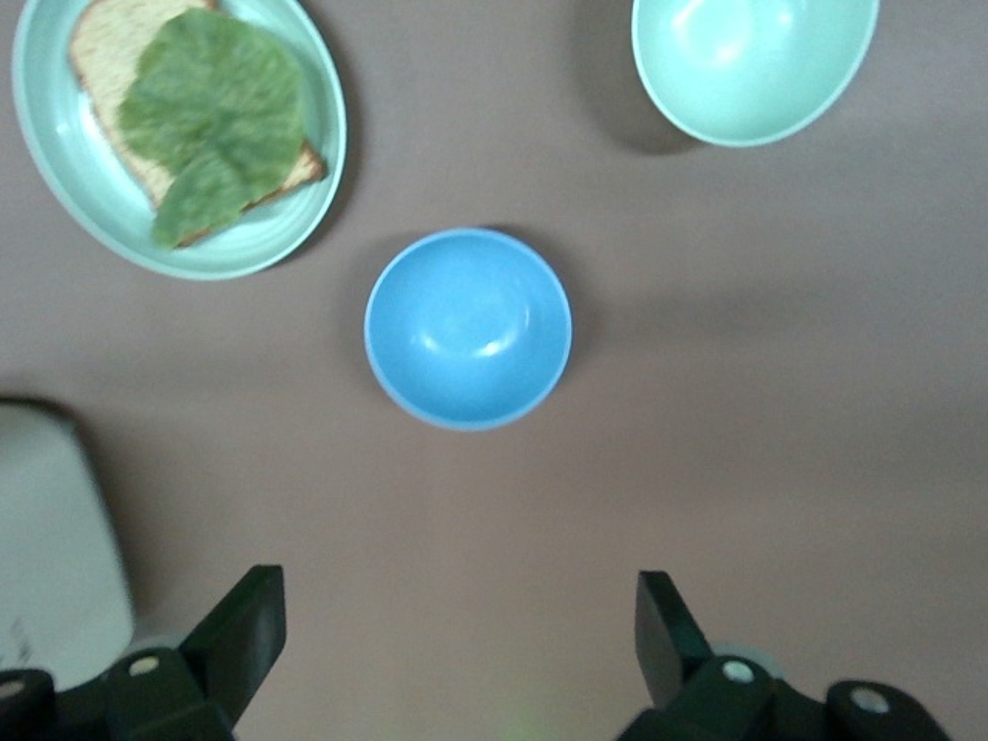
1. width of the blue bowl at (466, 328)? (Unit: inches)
5.4 inches
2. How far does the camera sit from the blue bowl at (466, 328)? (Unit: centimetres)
43.5 centimetres
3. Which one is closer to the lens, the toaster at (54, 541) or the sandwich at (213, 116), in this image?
The sandwich
